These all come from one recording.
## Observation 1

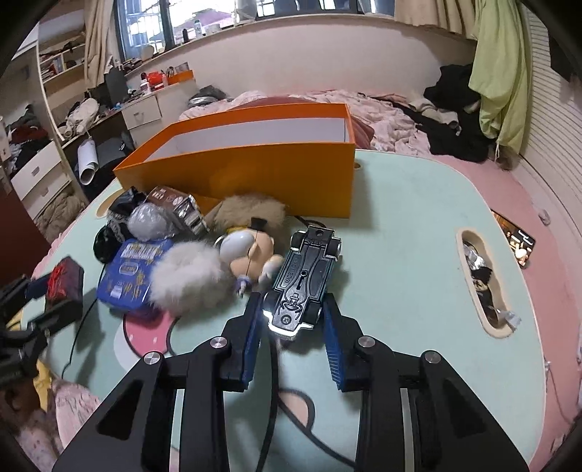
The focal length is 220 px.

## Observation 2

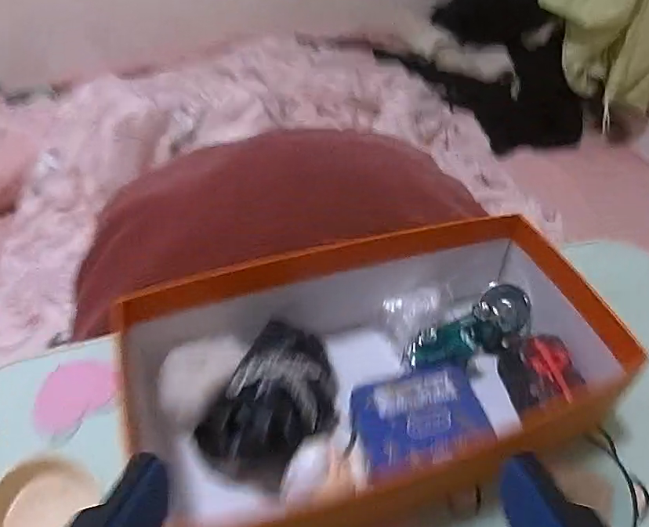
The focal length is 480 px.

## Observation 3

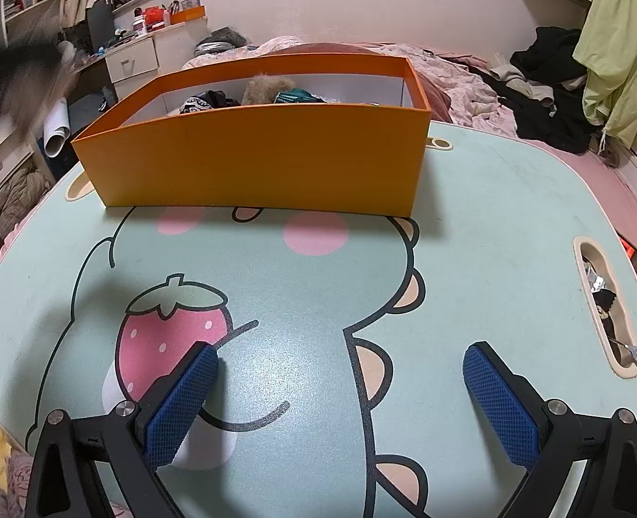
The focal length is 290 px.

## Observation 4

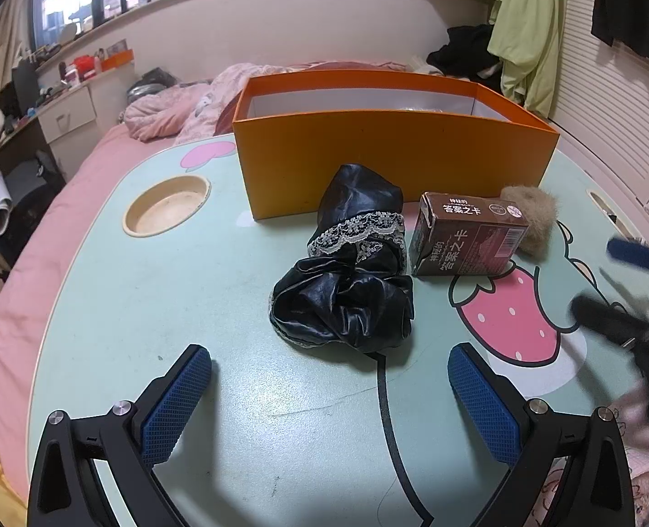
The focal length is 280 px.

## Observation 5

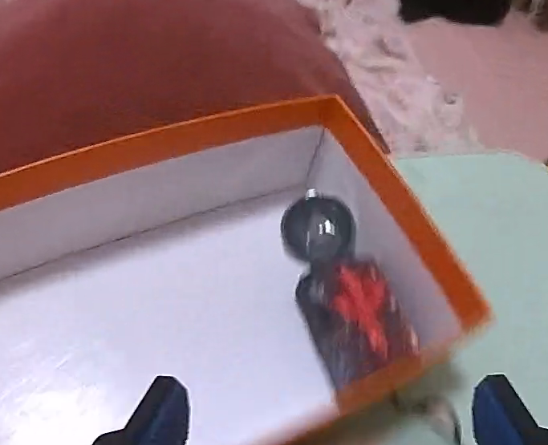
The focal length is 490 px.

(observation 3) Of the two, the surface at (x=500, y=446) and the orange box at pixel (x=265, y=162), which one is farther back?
The orange box at pixel (x=265, y=162).
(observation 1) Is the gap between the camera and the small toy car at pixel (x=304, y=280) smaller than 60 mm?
No.
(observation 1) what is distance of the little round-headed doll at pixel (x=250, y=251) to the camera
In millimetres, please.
Approx. 126 mm.
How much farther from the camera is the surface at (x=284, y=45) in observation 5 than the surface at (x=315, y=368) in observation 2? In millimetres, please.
66 mm.
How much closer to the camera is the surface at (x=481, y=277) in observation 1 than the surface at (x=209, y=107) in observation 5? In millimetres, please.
133 mm.
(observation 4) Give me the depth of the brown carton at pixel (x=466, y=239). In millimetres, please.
Approx. 126 mm.
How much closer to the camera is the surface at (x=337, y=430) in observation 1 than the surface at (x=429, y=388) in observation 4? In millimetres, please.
26 mm.
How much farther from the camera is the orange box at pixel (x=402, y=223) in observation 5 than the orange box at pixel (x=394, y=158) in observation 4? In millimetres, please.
46 mm.
